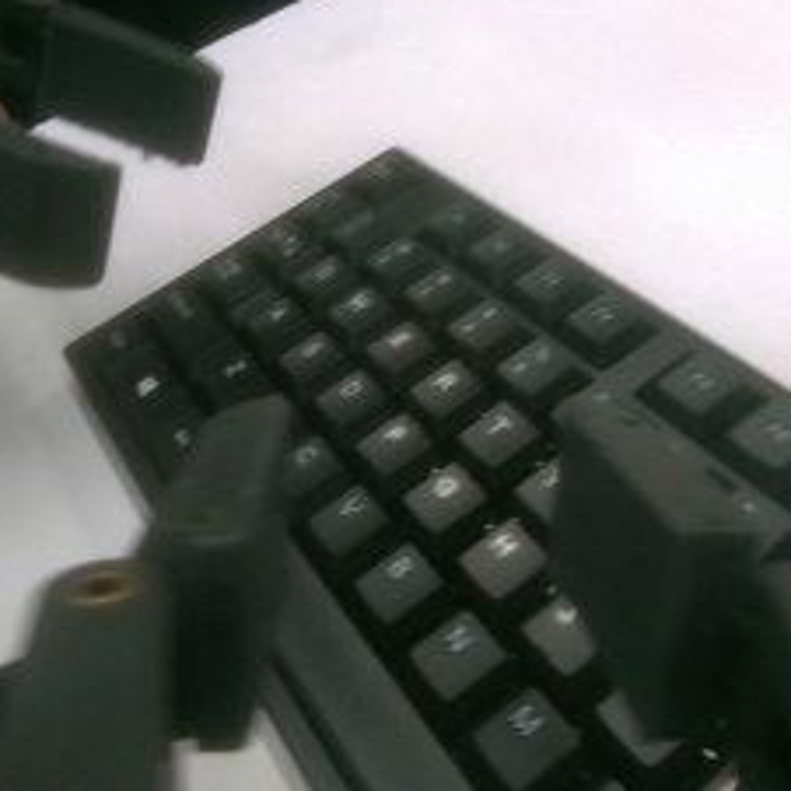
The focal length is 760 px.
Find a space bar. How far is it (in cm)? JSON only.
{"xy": [407, 782], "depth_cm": 12.8}
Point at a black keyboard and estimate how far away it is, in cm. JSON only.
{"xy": [397, 309], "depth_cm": 20.0}
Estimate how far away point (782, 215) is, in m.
0.219
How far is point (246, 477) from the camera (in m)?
0.080
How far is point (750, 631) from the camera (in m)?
0.067
